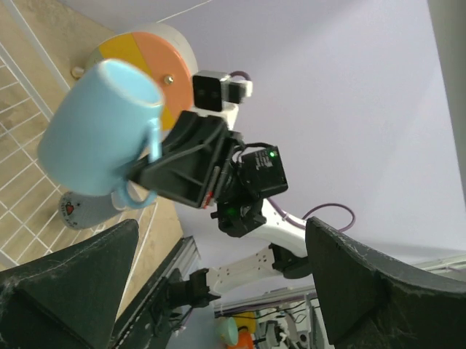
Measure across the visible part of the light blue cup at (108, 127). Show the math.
Physical size ≈ 12.3 cm
Edges: (90, 195), (127, 63)
Size in pixels = sqrt((127 - 90)^2 + (195 - 63)^2) = 137 px
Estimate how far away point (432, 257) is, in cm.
93.8
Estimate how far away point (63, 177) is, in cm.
24.8
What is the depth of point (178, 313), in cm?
78.1
